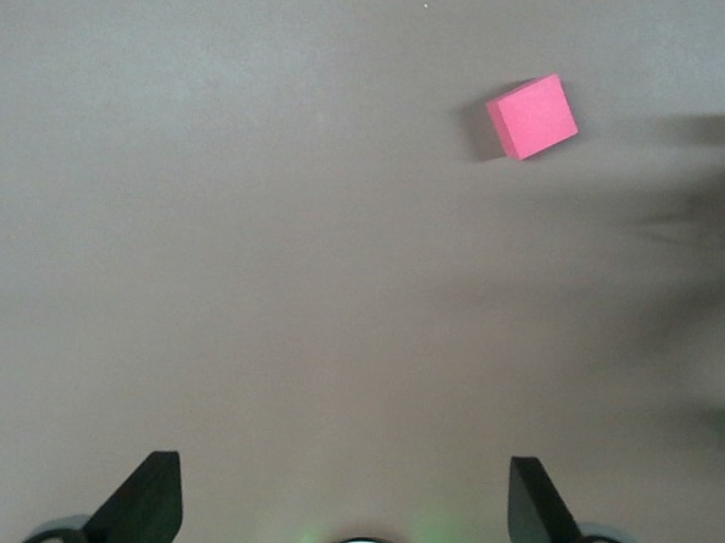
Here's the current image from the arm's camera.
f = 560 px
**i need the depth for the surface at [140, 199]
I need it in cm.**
60.9 cm

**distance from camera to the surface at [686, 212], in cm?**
58.7 cm

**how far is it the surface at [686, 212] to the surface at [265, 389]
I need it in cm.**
51.1 cm

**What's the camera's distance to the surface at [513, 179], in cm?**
58.5 cm

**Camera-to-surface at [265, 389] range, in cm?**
66.2 cm

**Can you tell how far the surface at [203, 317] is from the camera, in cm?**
64.2 cm

